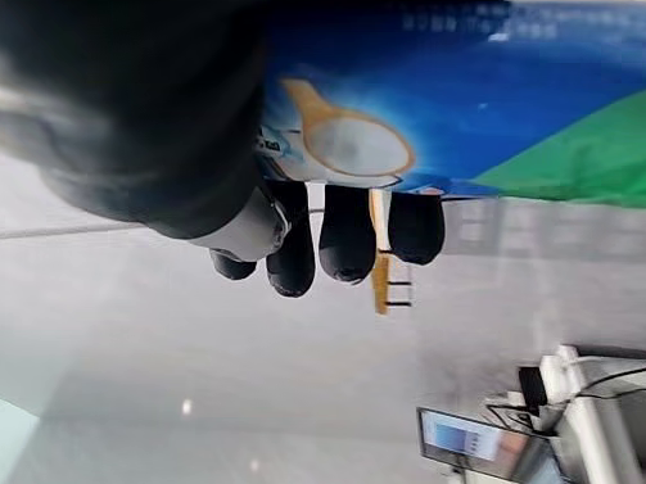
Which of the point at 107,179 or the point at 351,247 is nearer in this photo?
the point at 107,179

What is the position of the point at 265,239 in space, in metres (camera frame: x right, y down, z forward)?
(-0.016, -0.001, 0.112)

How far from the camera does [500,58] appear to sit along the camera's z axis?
8.1cm

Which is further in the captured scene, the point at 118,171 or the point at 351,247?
the point at 351,247

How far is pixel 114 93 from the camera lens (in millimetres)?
61

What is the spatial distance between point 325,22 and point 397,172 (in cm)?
3.7

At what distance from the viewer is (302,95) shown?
3.63 inches

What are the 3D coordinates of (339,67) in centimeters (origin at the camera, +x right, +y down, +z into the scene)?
(0.4, -3.7, 8.7)

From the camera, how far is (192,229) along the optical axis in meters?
0.092

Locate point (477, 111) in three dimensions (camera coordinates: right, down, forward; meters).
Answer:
(0.033, -0.028, 0.088)

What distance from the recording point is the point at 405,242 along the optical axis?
0.393 ft

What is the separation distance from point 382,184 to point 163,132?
5.4cm

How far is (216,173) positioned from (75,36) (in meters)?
0.035

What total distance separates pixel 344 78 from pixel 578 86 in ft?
0.150

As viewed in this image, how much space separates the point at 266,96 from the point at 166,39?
32mm

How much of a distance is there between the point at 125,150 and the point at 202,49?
2.1cm

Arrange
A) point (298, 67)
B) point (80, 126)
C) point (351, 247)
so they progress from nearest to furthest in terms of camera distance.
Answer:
1. point (80, 126)
2. point (298, 67)
3. point (351, 247)

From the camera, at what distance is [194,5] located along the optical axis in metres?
0.061

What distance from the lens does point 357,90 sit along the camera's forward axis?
9.0 centimetres

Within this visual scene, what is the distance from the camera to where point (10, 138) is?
0.219ft

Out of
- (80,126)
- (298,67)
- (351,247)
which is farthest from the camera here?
(351,247)

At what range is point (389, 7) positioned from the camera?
0.082 metres
